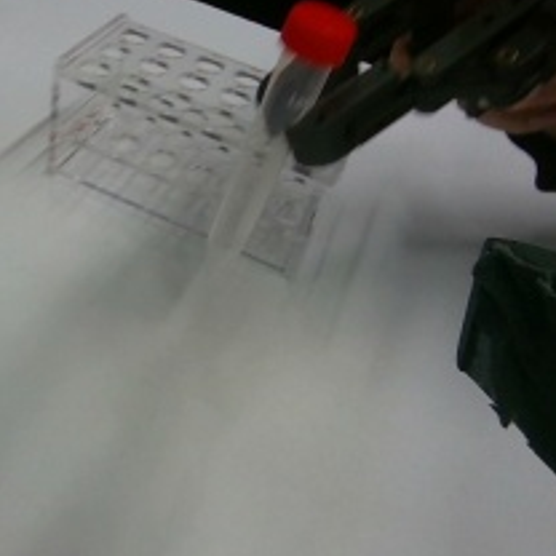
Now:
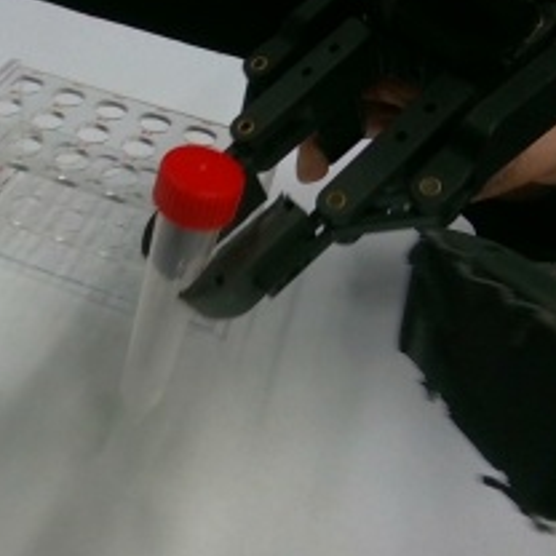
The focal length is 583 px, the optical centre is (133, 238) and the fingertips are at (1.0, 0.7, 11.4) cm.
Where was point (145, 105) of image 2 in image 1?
[240, 65]
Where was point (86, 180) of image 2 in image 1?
[187, 117]
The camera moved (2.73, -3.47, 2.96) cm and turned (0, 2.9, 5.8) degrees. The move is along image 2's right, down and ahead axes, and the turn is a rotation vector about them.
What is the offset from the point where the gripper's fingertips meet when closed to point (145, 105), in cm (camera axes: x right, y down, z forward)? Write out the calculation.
Same point in image 1: (240, 65)
Lens distortion: small
With the camera's turn undone = (240, 65) rotated by (0, -2.9, -5.8) degrees = (192, 58)
Disparity in x = 192 - 145 = 47 px
Pixels from centre = 192 - 133 = 59 px
Depth = (focal length * move right - pixels from centre * move ahead) / disparity = (583 * 2.73 - 59 * 2.96) / 47 = (1591.59 - 174.64) / 47 = 1416.95 / 47 = 30.1 cm
Right of the camera = (x - centre x) * depth / focal length = (145 - 133) * 30.1 / 583 = 0.6 cm
Down from the camera = (y - centre y) * depth / focal length = (105 - 238) * 30.1 / 583 = -6.9 cm
From the fingertips = (right, down, depth) - fingertips = (0.6, -6.9, 30.1) - (1.0, 0.7, 11.4) = (-0.4, -7.6, 18.7) cm
Between the fingers? no
